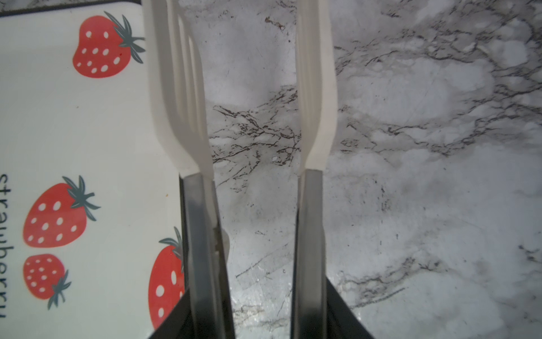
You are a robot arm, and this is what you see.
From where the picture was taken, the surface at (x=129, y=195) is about 6in away.
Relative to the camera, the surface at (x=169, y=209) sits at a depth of 6in.
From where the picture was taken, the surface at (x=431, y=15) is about 6in away.
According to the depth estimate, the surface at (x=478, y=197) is 6in from the camera.
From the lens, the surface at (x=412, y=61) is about 6in away.
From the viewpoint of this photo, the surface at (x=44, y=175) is 6in away.
